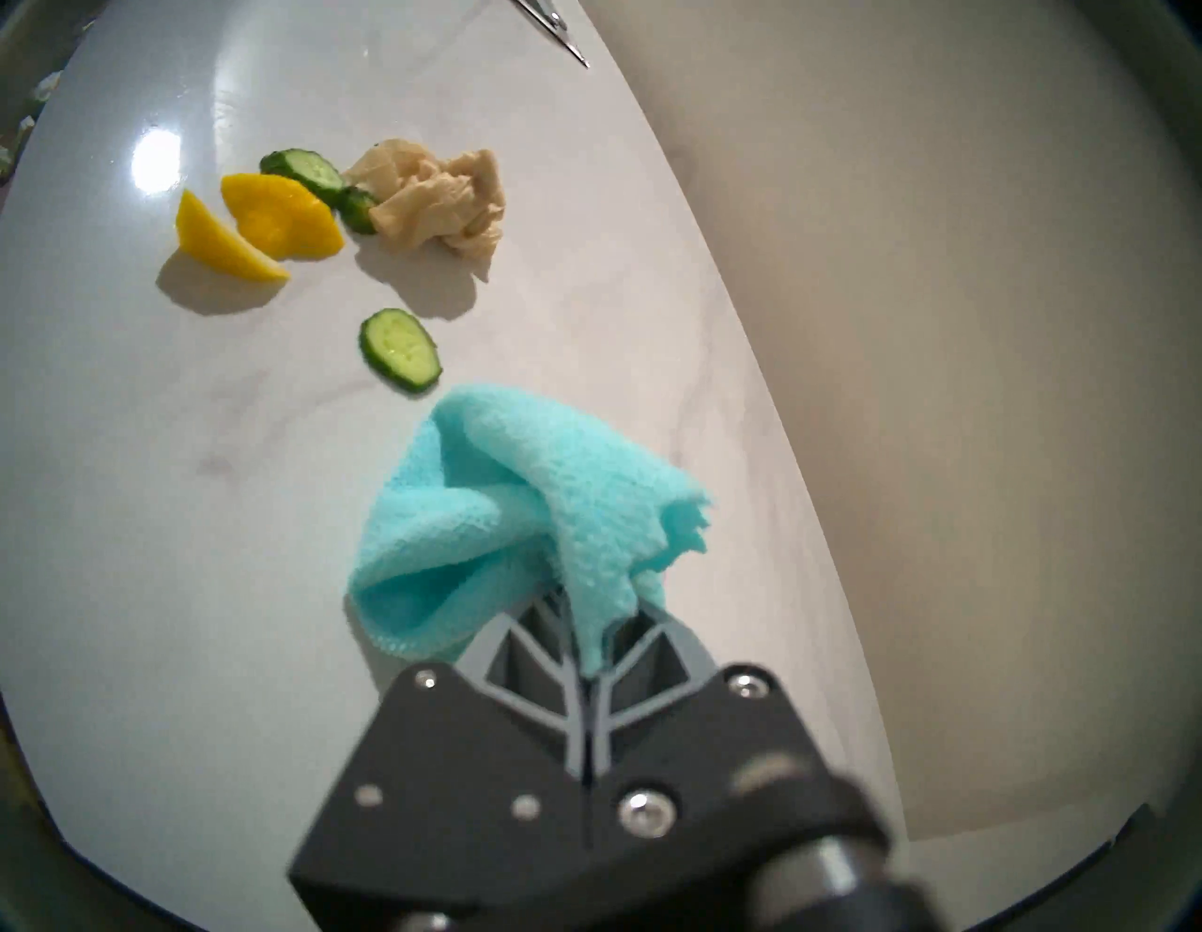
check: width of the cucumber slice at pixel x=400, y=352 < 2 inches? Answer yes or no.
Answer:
yes
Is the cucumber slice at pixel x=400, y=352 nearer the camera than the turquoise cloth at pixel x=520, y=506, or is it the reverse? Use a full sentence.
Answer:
In this photo, of the cucumber slice at pixel x=400, y=352 and the turquoise cloth at pixel x=520, y=506, the one closer to the camera is the turquoise cloth.
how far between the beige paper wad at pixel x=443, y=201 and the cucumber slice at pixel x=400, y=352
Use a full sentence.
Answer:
The cucumber slice at pixel x=400, y=352 lies at a distance from the beige paper wad at pixel x=443, y=201 of about 2.4 inches.
